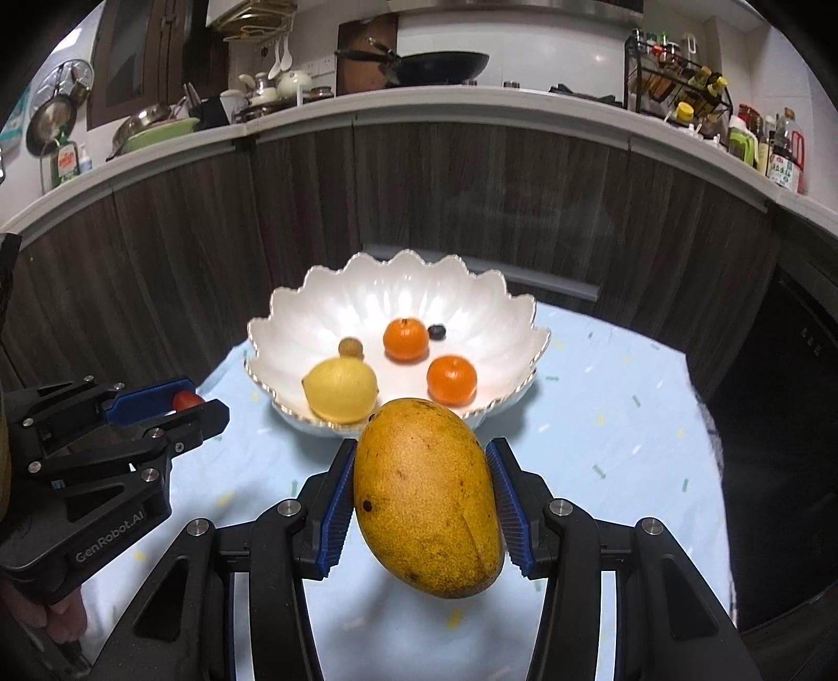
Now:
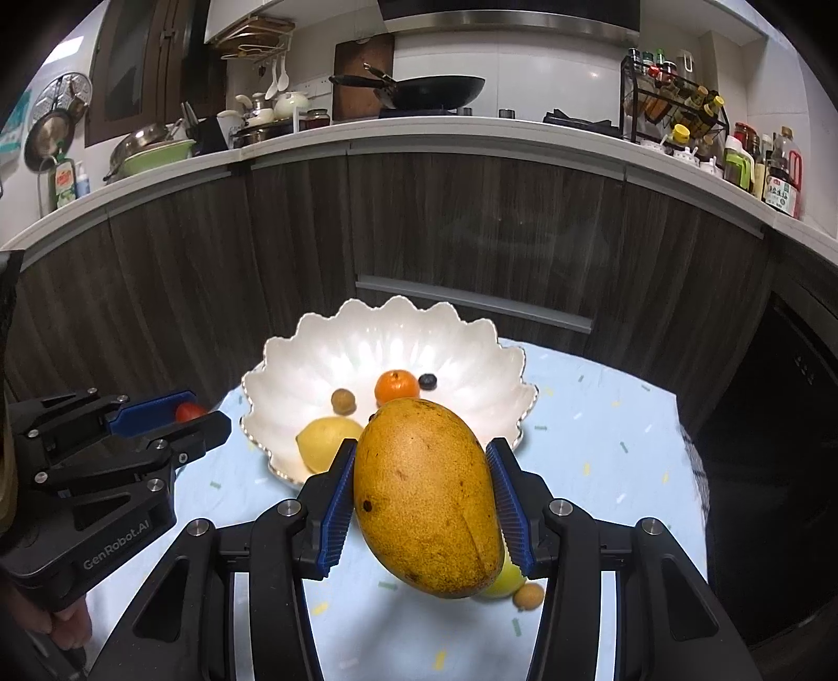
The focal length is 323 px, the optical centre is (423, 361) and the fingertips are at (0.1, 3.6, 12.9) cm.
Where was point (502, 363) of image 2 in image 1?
[512, 311]
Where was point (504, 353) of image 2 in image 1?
[514, 303]
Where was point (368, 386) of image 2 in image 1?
[377, 334]
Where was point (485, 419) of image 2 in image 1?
[497, 367]
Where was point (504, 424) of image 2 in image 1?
[516, 369]
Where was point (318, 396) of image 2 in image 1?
[324, 346]
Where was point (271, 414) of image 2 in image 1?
[275, 362]
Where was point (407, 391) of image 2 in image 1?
[417, 339]
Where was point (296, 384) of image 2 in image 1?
[301, 334]
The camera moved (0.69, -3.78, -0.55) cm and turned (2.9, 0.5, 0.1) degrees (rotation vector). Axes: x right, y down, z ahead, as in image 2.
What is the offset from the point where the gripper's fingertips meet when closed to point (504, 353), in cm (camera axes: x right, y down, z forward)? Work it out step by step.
Same point in image 1: (514, 303)
Lens distortion: too large to triangulate
Estimated depth ≈ 34.5 cm
Right of the camera ≈ 8.8 cm
Down from the camera ≈ -0.9 cm
Offset = (right, down, depth) − fingertips = (8.8, -0.9, 34.5) − (0.1, 3.6, 12.9) = (8.7, -4.5, 21.6) cm
Would closing now pinch that exact spot? no
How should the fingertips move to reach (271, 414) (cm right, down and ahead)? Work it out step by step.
Same point in image 1: (275, 362)
Lens distortion: too large to triangulate
Estimated depth ≈ 28.9 cm
Right of the camera ≈ -15.0 cm
Down from the camera ≈ 5.1 cm
Offset = (right, down, depth) − fingertips = (-15.0, 5.1, 28.9) − (0.1, 3.6, 12.9) = (-15.1, 1.5, 16.0) cm
Would closing now pinch that exact spot? no
